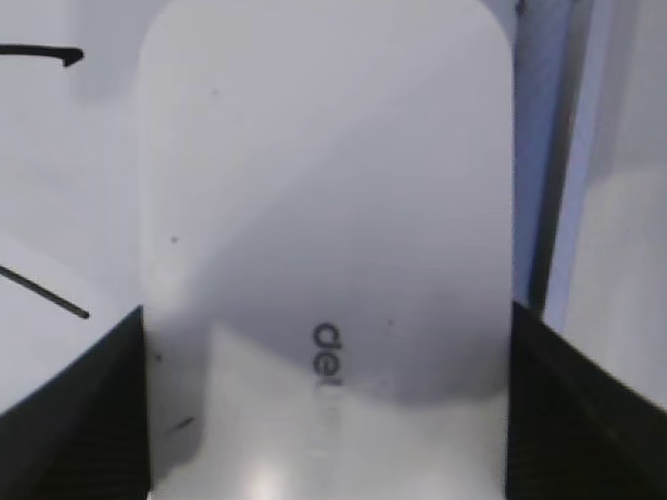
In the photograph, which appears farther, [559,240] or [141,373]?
[559,240]

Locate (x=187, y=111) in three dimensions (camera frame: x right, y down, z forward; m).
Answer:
(-0.023, -0.022, 0.096)

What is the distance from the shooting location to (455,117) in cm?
9.7

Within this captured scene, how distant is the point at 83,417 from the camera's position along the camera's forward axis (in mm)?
80

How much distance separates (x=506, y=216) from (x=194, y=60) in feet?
0.182

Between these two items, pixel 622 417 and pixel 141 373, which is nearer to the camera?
pixel 622 417

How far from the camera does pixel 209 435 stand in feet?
0.342

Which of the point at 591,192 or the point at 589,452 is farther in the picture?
the point at 591,192

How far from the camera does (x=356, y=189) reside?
98mm

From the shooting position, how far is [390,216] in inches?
3.88

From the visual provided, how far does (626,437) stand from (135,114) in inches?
4.29

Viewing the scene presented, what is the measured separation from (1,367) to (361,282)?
99mm

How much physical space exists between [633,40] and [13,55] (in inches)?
5.21

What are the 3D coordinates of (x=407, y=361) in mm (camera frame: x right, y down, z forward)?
(12, 18, 102)

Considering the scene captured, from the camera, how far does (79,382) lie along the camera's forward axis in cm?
8.7

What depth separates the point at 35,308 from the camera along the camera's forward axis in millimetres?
144

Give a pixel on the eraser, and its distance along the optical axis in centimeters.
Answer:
(325, 222), 9.9 centimeters

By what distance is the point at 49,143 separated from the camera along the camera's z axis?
134mm
